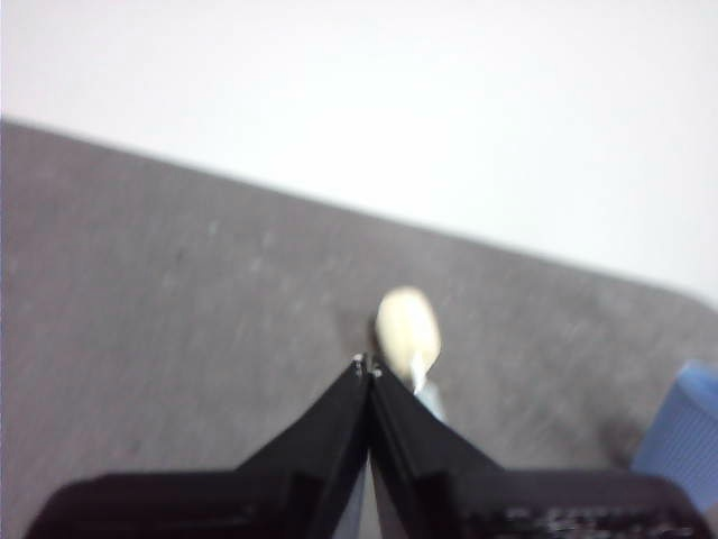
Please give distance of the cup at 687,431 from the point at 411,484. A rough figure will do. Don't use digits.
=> forty-one centimetres
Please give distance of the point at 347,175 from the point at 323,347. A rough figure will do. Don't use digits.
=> forty centimetres
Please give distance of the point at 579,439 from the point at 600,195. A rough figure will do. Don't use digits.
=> fifty-five centimetres
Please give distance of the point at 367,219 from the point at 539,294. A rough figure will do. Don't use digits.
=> twenty-seven centimetres
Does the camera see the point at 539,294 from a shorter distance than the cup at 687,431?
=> no
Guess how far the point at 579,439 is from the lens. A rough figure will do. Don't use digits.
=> forty-five centimetres
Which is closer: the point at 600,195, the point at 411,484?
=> the point at 411,484
